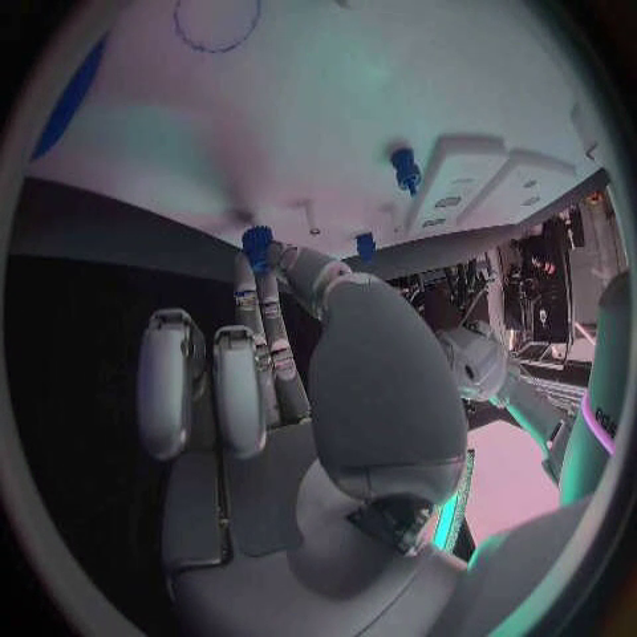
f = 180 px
does the camera sit more than 200 mm from the spot at (206, 223)
A. No
B. Yes
A. No

Give me the depth of the spot at (446, 167).
A. 129 mm
B. 79 mm
B. 79 mm

How far back from the lens is the spot at (323, 167)?
A. 166 mm
B. 87 mm
B. 87 mm

distance the spot at (218, 138) and the spot at (339, 185)
A. 333 mm
B. 75 mm
C. 159 mm
B. 75 mm

40 mm — is the spot at (212, 170) closer than that to the camera?
A. Yes
B. No
B. No

At what distance from the camera does the spot at (339, 185) appear?
A. 165 mm
B. 104 mm
B. 104 mm

For this image, is the spot at (252, 143) less than 30 mm away from the camera?
A. No
B. Yes
A. No

How far do you reckon the spot at (212, 170) is from the spot at (446, 167)?
A. 480 mm
B. 134 mm
C. 254 mm
B. 134 mm

